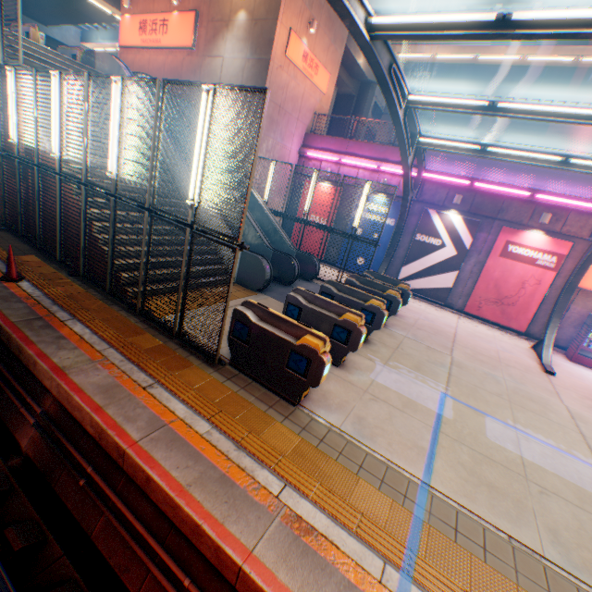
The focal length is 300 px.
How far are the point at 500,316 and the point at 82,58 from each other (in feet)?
75.2

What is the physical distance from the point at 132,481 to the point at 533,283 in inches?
636

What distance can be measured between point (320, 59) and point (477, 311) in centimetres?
1602

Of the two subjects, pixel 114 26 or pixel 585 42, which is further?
pixel 114 26

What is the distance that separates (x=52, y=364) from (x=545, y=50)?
81.3 feet

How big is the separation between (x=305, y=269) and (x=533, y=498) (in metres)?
10.7

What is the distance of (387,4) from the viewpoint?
1541 centimetres

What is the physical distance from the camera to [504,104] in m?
7.52

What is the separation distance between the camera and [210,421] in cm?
460

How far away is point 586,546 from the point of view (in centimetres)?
416

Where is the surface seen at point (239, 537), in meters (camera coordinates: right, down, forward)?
(-0.62, 2.62, 3.21)

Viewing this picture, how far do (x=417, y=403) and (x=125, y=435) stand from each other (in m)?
5.57

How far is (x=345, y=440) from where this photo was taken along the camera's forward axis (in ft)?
16.2

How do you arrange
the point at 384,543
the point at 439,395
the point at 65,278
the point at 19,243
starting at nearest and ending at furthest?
the point at 384,543
the point at 439,395
the point at 65,278
the point at 19,243

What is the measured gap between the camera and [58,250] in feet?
28.0

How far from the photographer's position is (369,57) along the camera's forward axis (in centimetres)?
638

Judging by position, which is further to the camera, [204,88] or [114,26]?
[114,26]

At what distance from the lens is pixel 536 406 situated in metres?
7.76

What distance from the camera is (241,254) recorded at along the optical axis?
1061cm

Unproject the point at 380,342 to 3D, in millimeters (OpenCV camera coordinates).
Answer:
(2616, 1444, 9148)

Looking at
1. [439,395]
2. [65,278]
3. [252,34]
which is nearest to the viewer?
[439,395]

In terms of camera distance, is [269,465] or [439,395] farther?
[439,395]

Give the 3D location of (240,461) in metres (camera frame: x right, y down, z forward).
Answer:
(-0.77, 2.27, 4.08)
